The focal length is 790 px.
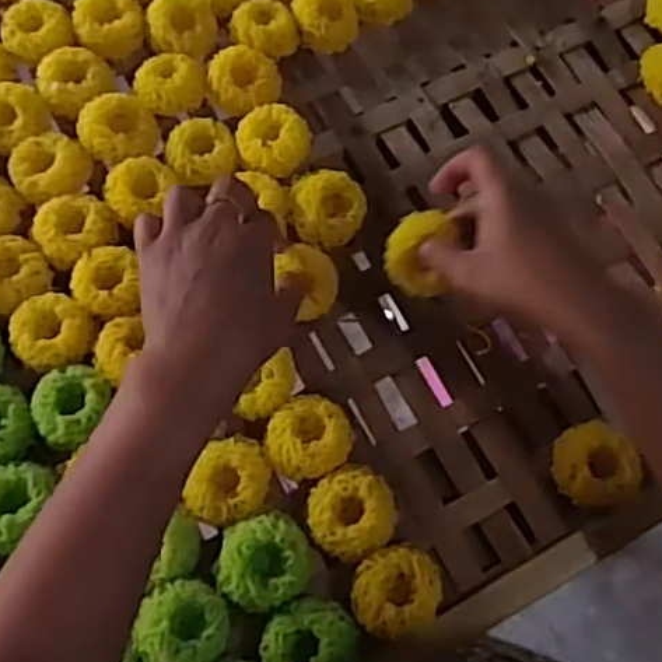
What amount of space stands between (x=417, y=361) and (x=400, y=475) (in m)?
0.074

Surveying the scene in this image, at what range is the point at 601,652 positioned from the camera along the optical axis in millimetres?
1374

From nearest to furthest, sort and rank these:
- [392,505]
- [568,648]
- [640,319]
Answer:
1. [640,319]
2. [392,505]
3. [568,648]

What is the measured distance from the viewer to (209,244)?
1.437ft

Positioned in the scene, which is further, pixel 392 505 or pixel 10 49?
pixel 10 49

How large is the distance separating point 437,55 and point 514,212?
0.727 feet

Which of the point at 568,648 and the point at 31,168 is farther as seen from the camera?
the point at 568,648

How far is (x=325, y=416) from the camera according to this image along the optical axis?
1.597 ft

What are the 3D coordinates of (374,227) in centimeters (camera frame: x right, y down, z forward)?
(3.0, -7.2, 54.7)

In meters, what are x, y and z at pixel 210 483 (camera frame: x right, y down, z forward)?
(-0.070, 0.089, 0.473)

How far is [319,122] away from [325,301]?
14.9 cm

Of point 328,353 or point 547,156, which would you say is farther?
point 547,156

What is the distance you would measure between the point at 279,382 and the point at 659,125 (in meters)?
0.349

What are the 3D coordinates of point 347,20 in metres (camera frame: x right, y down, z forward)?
(0.013, -0.237, 0.592)

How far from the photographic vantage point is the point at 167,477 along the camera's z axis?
39.8 centimetres

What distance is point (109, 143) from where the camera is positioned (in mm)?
542

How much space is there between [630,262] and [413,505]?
8.98 inches

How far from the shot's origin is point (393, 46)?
601 millimetres

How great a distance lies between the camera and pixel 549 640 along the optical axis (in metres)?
1.379

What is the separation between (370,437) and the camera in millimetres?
508

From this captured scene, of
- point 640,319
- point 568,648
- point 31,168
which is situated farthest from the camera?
point 568,648

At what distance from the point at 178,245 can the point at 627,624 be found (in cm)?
123.5

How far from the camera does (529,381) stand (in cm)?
52.0
